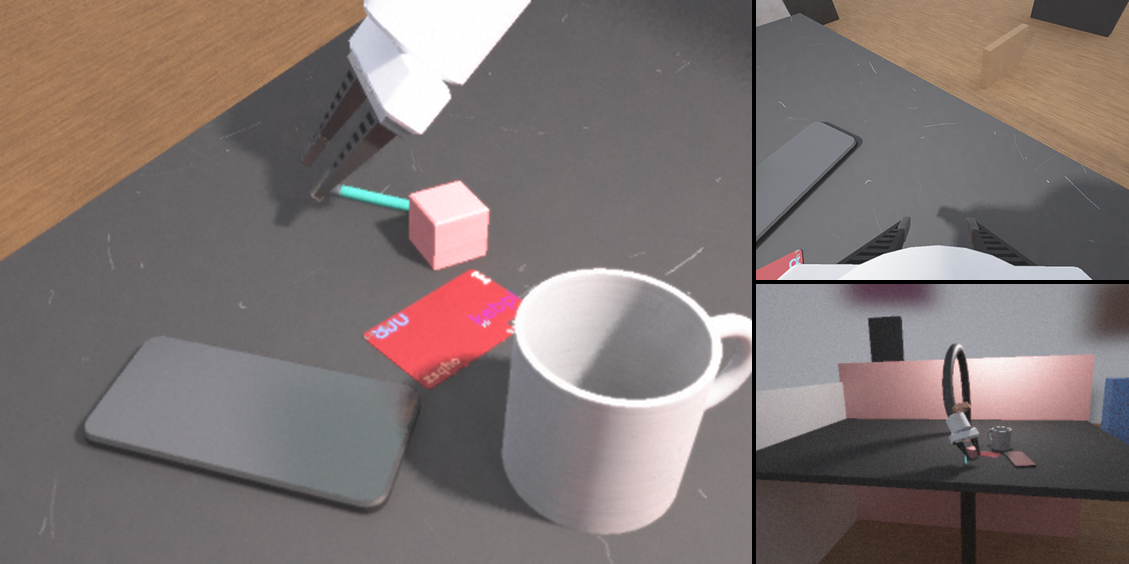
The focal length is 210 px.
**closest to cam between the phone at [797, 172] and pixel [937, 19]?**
phone at [797, 172]

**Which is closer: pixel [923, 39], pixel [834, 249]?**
pixel [834, 249]

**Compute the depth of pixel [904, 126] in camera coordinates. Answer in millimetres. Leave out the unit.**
263

